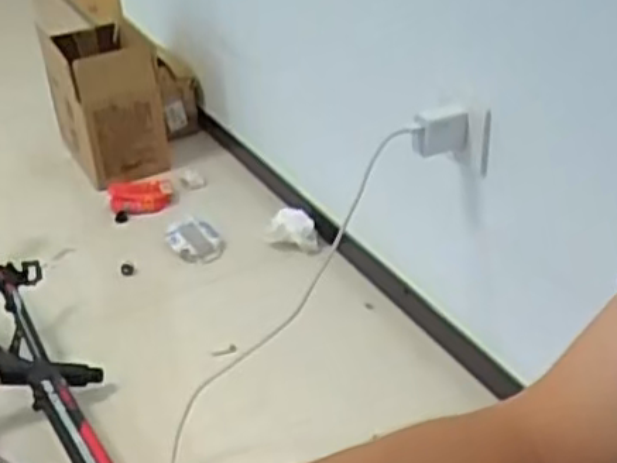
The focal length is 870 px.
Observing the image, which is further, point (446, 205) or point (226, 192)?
point (226, 192)

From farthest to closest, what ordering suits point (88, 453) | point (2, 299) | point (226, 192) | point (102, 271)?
point (226, 192)
point (102, 271)
point (2, 299)
point (88, 453)

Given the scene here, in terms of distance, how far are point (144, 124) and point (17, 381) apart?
0.633 m

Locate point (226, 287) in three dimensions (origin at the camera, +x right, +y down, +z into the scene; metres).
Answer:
(-0.127, 0.086, 1.347)

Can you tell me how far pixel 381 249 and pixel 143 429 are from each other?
0.417 meters

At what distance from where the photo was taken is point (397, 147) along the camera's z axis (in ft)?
3.273

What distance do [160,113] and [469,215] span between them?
2.651 feet

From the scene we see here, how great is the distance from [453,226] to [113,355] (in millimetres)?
491

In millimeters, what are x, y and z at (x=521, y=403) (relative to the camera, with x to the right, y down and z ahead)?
(84, 67, 343)

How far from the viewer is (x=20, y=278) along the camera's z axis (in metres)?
1.225

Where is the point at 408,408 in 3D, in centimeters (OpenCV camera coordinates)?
(14.3, 25.2, 124.6)

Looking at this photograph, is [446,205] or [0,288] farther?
[0,288]

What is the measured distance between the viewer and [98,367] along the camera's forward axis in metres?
1.160

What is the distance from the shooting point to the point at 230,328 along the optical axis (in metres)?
1.247

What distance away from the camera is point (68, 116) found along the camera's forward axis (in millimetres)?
1580

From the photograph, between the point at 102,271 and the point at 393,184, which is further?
the point at 102,271

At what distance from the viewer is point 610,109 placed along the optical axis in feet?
3.427

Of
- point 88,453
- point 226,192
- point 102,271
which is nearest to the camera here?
point 88,453

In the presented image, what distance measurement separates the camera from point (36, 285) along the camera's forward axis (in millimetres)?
1253

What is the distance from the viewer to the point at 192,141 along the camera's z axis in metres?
1.742

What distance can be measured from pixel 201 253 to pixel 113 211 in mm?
208

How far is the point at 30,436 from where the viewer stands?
1.078m

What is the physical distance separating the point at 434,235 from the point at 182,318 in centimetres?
41.5
